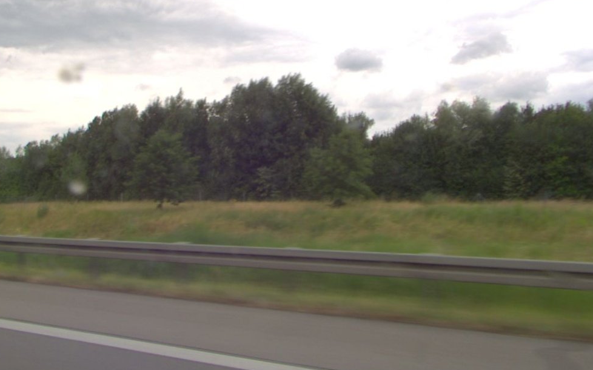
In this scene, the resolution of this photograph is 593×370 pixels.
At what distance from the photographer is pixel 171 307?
8.01 meters

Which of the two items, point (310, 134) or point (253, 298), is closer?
point (253, 298)

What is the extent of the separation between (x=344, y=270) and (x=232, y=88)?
71072mm

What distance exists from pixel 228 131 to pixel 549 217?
41.2 meters

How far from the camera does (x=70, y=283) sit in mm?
9804

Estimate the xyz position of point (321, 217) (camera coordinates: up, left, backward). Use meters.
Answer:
(-2.15, -1.58, -41.00)

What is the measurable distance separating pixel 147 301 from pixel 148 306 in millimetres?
494

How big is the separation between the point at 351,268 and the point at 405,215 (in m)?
35.4

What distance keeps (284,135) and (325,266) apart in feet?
211

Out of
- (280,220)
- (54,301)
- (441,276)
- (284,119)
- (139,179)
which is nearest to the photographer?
(441,276)

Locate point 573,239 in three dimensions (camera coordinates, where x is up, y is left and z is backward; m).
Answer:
(-3.17, -16.49, -38.44)

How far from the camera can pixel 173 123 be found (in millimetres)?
76867

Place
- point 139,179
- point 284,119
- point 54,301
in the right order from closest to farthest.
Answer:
point 54,301, point 139,179, point 284,119

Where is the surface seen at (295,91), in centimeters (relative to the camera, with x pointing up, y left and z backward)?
(1087, 28, -7236)

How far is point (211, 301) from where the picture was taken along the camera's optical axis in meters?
8.53

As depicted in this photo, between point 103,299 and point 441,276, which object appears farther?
point 103,299

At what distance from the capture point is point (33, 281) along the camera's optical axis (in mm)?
10129

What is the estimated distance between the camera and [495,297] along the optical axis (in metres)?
10.8

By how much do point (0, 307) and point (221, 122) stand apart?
67.2 meters

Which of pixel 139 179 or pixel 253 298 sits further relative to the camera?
pixel 139 179

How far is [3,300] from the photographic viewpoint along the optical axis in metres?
8.17

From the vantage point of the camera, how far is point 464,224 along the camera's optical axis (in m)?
41.6

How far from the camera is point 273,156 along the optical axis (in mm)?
71026
